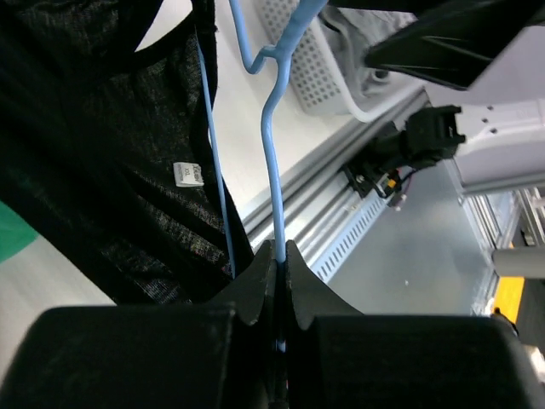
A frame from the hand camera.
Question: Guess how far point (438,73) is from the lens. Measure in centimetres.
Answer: 21.4 cm, roughly.

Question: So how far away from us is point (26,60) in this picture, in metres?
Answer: Looks like 0.184 m.

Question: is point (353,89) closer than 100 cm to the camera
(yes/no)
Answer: Yes.

